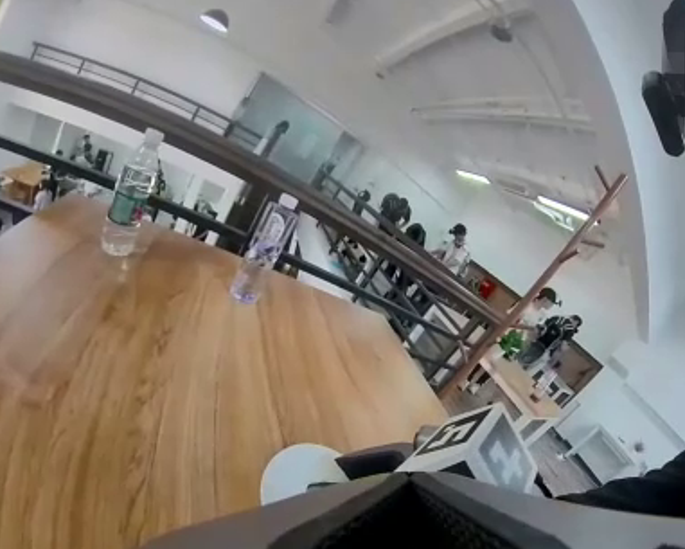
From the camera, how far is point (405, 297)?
2.236 meters

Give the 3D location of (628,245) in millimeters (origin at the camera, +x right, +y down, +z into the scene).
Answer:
(2108, -370, 1402)

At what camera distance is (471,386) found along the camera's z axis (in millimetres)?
2822

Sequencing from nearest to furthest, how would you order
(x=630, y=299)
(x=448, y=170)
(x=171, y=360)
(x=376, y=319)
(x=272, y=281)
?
1. (x=171, y=360)
2. (x=272, y=281)
3. (x=376, y=319)
4. (x=630, y=299)
5. (x=448, y=170)

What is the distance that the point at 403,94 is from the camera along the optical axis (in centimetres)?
533.4

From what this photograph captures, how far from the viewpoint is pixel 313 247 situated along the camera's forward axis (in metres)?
4.282

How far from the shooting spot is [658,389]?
1.849 m

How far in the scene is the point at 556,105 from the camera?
2465mm

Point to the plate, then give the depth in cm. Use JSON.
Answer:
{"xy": [299, 468], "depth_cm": 28.6}

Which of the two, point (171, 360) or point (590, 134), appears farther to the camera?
point (590, 134)

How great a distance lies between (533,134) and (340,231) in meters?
4.026

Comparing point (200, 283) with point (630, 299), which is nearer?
point (200, 283)

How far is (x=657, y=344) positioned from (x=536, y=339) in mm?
1848

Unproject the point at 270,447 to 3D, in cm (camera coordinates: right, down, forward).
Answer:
(-10.3, 21.4, 30.8)

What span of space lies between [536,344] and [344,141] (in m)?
5.586

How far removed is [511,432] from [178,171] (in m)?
5.671

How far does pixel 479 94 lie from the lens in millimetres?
3600

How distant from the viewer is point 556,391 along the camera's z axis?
287.3 centimetres
